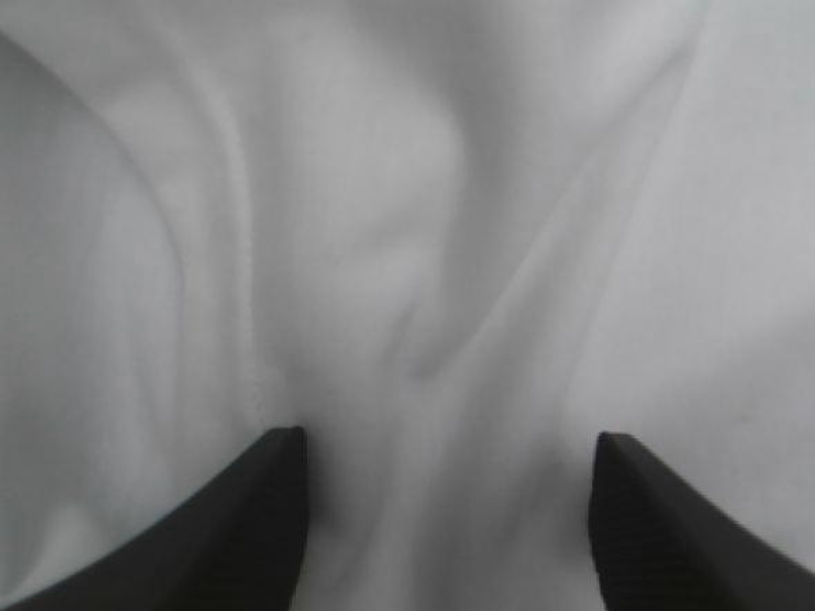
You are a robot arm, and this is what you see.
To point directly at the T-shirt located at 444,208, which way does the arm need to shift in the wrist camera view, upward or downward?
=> The gripper should go up.
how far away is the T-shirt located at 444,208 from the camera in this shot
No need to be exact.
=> Close to 5 inches.
